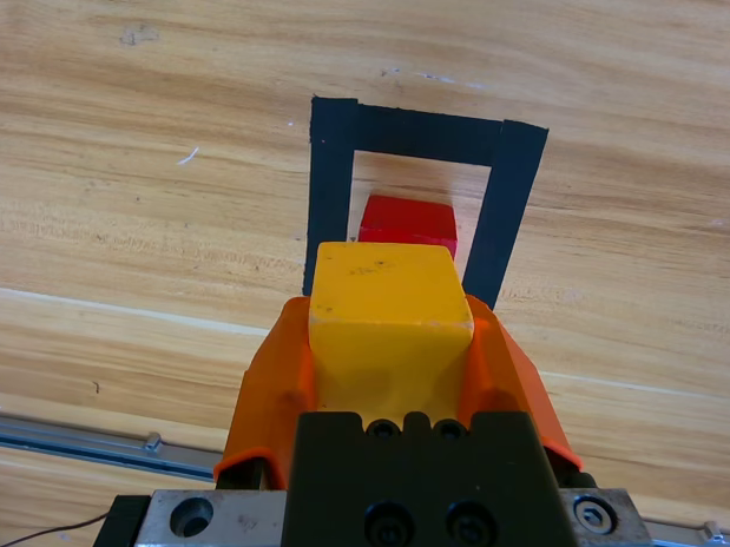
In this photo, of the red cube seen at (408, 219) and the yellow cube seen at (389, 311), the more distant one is the red cube.
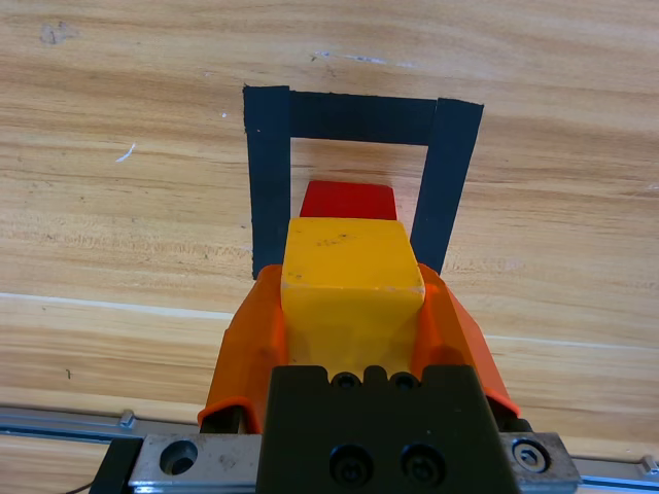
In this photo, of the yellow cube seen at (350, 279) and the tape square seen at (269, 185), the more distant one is the tape square.
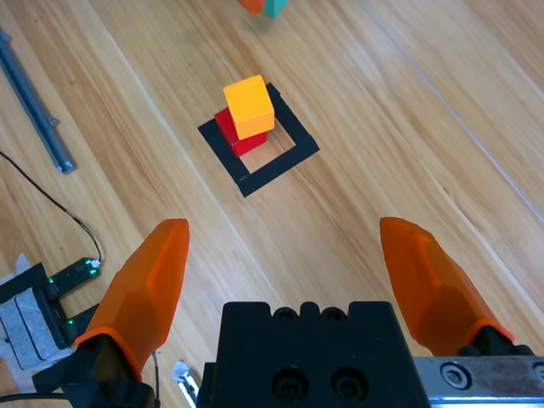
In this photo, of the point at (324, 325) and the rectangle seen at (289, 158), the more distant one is the rectangle seen at (289, 158).
